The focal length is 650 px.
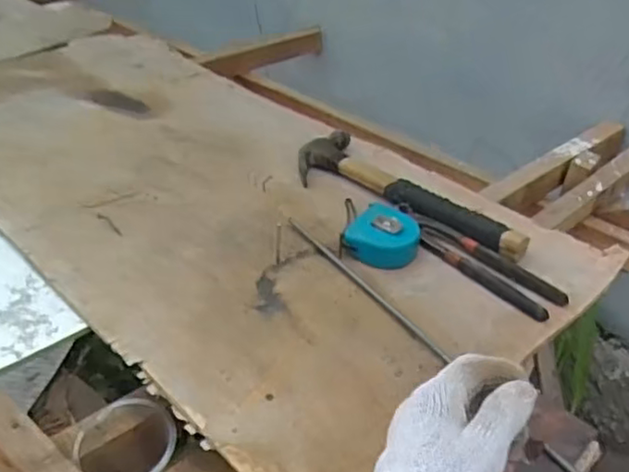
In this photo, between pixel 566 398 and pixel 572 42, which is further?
pixel 566 398

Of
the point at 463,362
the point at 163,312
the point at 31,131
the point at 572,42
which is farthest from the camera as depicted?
the point at 572,42

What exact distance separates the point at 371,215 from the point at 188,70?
57.1 cm

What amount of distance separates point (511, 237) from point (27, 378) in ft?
5.06

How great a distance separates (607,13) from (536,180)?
15.95 inches

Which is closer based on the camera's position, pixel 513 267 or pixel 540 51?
pixel 513 267

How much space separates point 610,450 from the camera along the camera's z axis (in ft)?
4.83

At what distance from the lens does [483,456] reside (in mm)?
392

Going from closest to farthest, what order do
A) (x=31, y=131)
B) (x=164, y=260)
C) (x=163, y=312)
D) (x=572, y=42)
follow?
(x=163, y=312) → (x=164, y=260) → (x=31, y=131) → (x=572, y=42)

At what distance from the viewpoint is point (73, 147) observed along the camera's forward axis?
93.2 cm

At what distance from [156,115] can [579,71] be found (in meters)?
0.85

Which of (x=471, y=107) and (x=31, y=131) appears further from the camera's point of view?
(x=471, y=107)

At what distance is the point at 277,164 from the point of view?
0.91 metres

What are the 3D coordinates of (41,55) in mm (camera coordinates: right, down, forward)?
(-501, -332, 1192)

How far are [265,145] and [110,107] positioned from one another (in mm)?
282

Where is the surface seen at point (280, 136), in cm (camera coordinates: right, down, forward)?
(-5.0, -14.9, 97.2)

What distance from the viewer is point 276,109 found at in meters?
1.06

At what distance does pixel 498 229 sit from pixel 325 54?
102.9 centimetres

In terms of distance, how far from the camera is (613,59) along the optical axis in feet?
4.13

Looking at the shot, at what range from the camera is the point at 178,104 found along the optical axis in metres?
1.07

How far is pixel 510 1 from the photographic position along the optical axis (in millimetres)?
1362

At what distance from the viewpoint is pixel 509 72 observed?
1.42 m

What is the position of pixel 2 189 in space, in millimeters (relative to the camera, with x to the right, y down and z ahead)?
(-393, -59, 819)
